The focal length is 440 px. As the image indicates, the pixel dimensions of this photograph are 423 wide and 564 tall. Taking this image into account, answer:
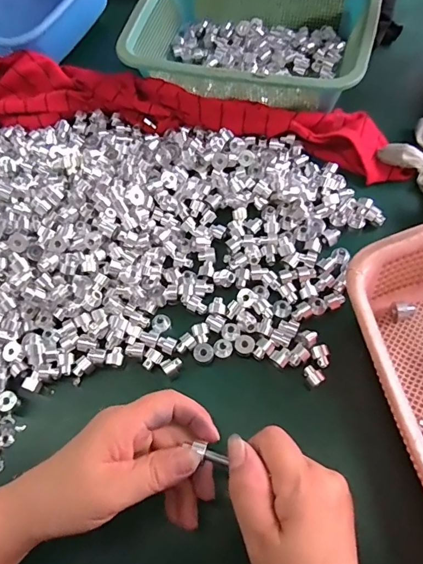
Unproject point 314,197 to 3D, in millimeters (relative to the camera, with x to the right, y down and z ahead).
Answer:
(104, -86, 445)

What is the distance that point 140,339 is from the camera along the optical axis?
0.394 meters

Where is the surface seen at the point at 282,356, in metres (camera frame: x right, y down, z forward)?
(0.061, 0.065, 0.378)

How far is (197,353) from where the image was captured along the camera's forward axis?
1.249 ft

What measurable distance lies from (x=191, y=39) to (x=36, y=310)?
1.325 feet

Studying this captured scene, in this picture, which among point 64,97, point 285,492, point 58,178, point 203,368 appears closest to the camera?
point 285,492

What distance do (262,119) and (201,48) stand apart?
170mm

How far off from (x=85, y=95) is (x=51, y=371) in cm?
33.2

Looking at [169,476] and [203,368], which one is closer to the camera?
[169,476]

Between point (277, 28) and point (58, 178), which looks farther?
point (277, 28)

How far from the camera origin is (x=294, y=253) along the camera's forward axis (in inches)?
16.60

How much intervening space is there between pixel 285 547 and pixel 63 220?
32.8 centimetres

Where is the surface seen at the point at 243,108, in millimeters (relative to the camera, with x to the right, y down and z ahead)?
(34, -188, 471)

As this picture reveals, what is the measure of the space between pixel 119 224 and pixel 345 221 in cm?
22.5

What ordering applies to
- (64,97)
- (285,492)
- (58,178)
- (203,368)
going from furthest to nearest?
(64,97) → (58,178) → (203,368) → (285,492)

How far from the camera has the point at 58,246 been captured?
41.2 cm

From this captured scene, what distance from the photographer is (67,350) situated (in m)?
0.390

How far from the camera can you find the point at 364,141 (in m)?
0.466

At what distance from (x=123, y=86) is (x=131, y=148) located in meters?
0.080

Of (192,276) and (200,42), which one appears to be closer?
(192,276)

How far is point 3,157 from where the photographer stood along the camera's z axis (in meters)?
0.478

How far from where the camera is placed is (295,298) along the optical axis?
40.2cm

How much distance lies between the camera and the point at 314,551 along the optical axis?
0.245 meters
